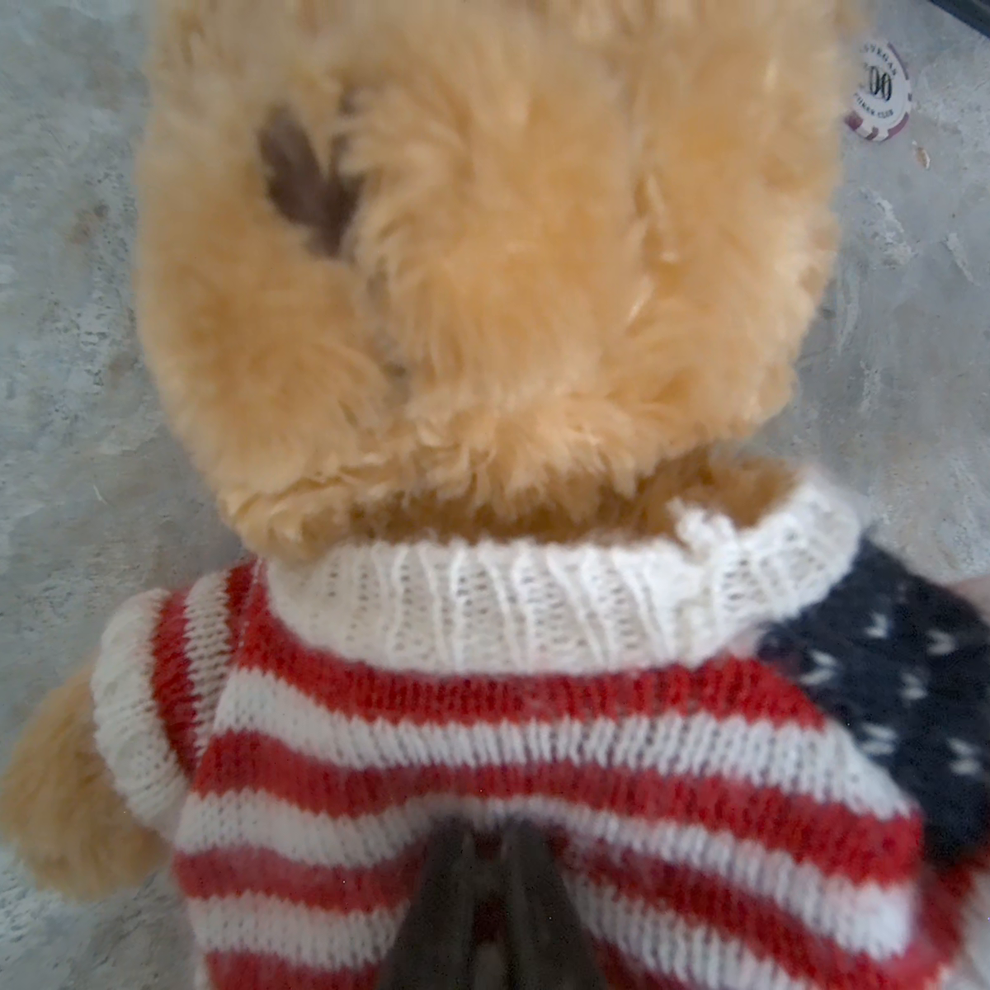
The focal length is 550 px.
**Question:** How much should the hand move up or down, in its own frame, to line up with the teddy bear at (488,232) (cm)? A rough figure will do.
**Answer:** Up: 9 cm

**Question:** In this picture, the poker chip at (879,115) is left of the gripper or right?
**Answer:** Right

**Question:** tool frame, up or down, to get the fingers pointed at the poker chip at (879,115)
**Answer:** Up

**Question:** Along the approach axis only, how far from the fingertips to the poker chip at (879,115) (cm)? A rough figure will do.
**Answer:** 20 cm

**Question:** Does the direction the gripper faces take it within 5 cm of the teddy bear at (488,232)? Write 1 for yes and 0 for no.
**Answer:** 0

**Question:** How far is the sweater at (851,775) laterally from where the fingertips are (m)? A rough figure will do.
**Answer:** Right: 0.04 m

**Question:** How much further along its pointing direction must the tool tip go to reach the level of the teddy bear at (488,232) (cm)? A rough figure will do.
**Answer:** 1 cm

